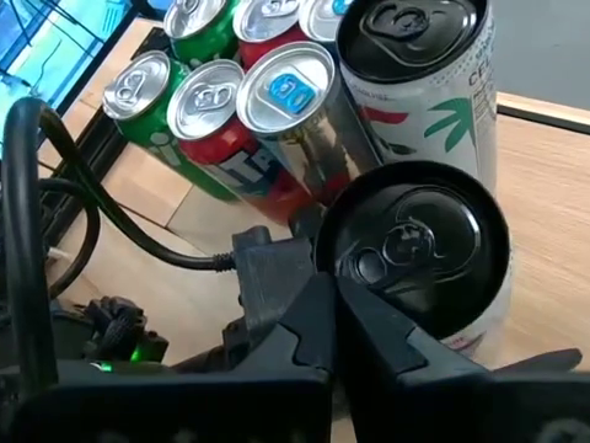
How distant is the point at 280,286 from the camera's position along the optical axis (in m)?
0.164

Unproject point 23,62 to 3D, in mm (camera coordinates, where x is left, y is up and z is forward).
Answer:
(1848, 1084, 2718)

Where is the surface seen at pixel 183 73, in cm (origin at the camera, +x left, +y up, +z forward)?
(7.3, 9.7, 26.2)

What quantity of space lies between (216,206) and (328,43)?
20.4cm

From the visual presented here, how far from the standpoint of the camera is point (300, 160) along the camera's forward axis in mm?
197

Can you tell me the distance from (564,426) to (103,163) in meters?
0.570

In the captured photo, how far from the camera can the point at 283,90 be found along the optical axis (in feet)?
0.615

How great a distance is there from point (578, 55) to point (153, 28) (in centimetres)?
124.3

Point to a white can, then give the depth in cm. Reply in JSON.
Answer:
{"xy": [425, 62], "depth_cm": 13.4}

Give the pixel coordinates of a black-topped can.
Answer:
(413,251)

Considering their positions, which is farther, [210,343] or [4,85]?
[4,85]

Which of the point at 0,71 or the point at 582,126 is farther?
the point at 0,71

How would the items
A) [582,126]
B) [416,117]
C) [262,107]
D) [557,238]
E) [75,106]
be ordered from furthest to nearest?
[75,106] → [582,126] → [557,238] → [262,107] → [416,117]

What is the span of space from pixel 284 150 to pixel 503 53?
139.8 cm

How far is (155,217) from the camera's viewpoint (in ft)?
1.498

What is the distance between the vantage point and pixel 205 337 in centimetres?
36.7

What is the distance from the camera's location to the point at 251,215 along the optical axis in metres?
0.337

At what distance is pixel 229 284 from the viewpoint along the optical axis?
14.87 inches

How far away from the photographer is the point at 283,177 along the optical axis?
0.254 meters
